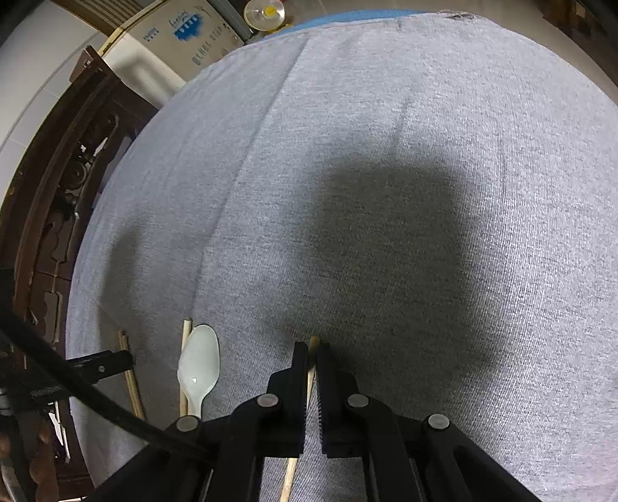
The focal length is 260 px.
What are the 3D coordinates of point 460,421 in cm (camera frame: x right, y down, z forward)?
(7.1, 7.5, 8.4)

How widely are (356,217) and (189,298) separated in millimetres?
125

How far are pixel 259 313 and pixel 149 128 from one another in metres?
0.387

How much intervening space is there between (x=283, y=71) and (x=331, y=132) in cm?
12.6

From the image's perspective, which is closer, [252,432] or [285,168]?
[252,432]

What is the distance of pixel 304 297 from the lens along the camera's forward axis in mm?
135

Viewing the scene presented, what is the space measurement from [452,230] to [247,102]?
0.721 ft

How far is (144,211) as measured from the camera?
0.240 metres

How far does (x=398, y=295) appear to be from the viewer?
0.116 metres

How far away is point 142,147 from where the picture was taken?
0.316m

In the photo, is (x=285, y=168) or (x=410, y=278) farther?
(x=285, y=168)

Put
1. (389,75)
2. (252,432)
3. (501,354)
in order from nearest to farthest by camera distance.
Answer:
(252,432)
(501,354)
(389,75)

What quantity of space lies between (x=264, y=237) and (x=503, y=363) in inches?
5.85

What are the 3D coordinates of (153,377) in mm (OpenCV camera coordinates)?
(-128, 99, 165)

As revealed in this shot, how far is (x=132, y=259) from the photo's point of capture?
22.4 cm

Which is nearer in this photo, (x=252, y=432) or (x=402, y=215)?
(x=252, y=432)

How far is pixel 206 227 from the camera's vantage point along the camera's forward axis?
0.184 m

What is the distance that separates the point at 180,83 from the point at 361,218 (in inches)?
61.29

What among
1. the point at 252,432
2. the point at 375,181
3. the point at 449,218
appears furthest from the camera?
the point at 375,181

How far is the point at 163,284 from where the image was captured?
188 millimetres

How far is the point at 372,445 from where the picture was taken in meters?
0.052

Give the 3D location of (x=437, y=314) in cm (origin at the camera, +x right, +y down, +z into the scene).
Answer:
(5.9, 2.8, 10.6)

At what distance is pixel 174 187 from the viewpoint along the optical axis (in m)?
0.225
